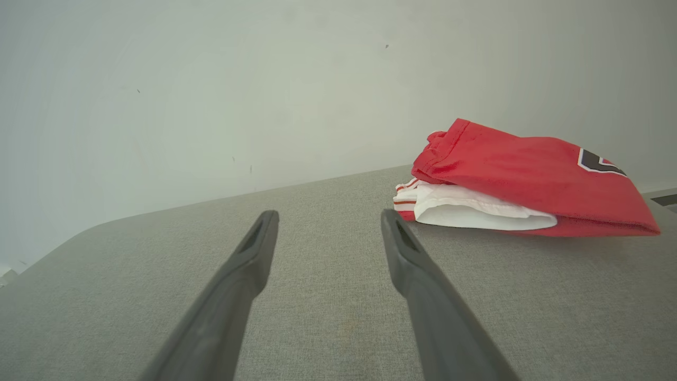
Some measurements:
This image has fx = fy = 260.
(1) Say the depth of pixel column 415, row 128.
[A] 59 cm
[B] 39 cm
[C] 26 cm
Solution: [A]
(2) Say the depth of pixel column 111, row 291.
[A] 35 cm
[B] 52 cm
Solution: [A]
(3) Say the depth of pixel column 288, row 83.
[A] 90 cm
[B] 56 cm
[C] 145 cm
Solution: [B]
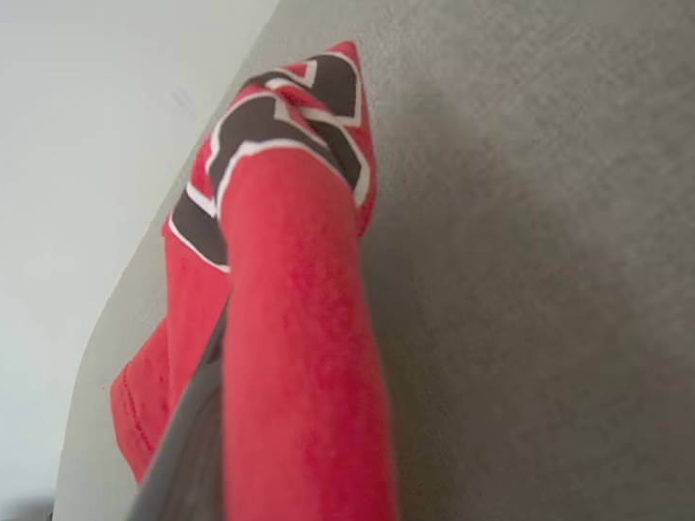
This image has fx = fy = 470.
(4) Say the depth of pixel column 1, row 52.
[A] 46 cm
[B] 84 cm
[C] 25 cm
[D] 154 cm
Solution: [A]
(5) Say the depth of pixel column 612, row 207.
[A] 11 cm
[B] 8 cm
[C] 5 cm
Solution: [A]
(6) Say the depth of pixel column 643, row 7.
[A] 6 cm
[B] 12 cm
Solution: [B]
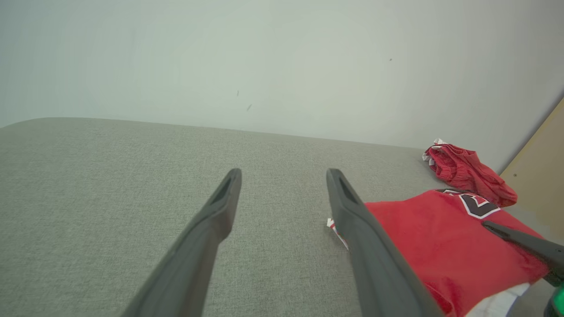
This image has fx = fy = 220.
(7) Say the depth of pixel column 146, row 34.
[A] 73 cm
[B] 42 cm
Solution: [B]
(8) Say the depth of pixel column 429, row 123.
[A] 74 cm
[B] 36 cm
[C] 52 cm
[D] 25 cm
Solution: [A]
(9) Say the depth of pixel column 494, row 199.
[A] 39 cm
[B] 11 cm
[C] 26 cm
[D] 17 cm
Solution: [A]
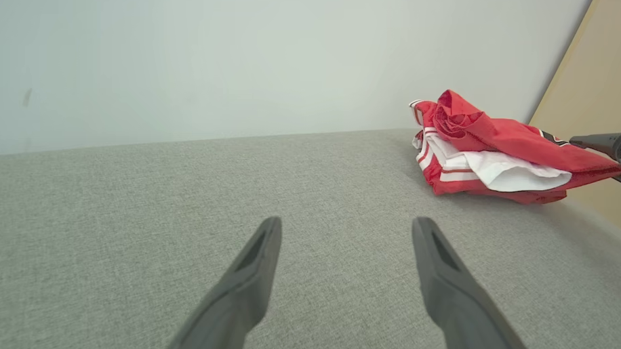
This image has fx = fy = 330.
(10) Say the depth of pixel column 502, row 164.
[A] 32 cm
[B] 21 cm
Solution: [A]
(11) Say the depth of pixel column 263, row 123.
[A] 57 cm
[B] 88 cm
Solution: [A]
(12) Say the depth of pixel column 522, row 256.
[A] 60 cm
[B] 28 cm
[C] 127 cm
[D] 268 cm
Solution: [B]
